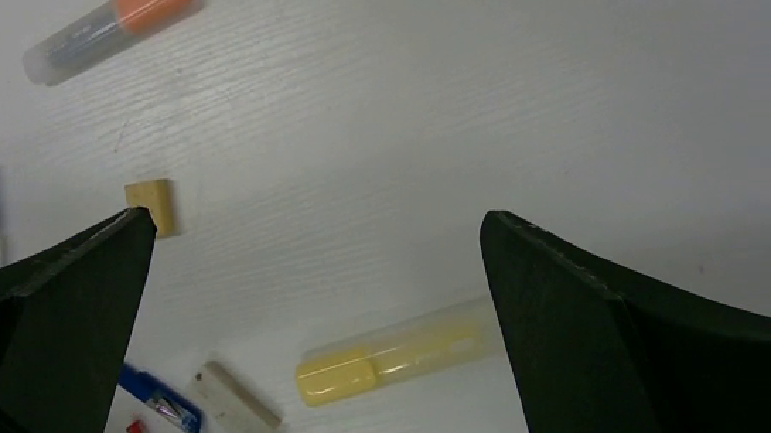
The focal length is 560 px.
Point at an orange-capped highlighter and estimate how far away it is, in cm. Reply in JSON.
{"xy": [140, 10], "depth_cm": 31.5}
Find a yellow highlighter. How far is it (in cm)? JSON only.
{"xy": [454, 336], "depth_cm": 27.7}
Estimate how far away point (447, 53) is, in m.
0.289
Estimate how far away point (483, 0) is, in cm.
28.5
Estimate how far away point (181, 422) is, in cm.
31.8
